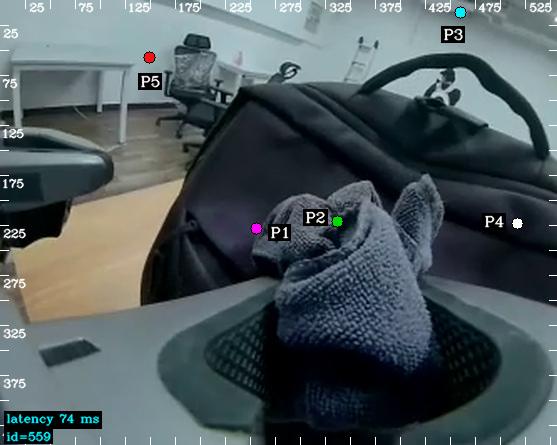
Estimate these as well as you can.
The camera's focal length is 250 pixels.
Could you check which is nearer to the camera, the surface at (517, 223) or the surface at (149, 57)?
The surface at (517, 223)

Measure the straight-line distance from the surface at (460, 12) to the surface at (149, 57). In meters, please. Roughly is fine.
4.7 metres

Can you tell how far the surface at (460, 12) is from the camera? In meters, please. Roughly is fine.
2.4 metres

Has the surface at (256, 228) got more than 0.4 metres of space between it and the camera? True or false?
False

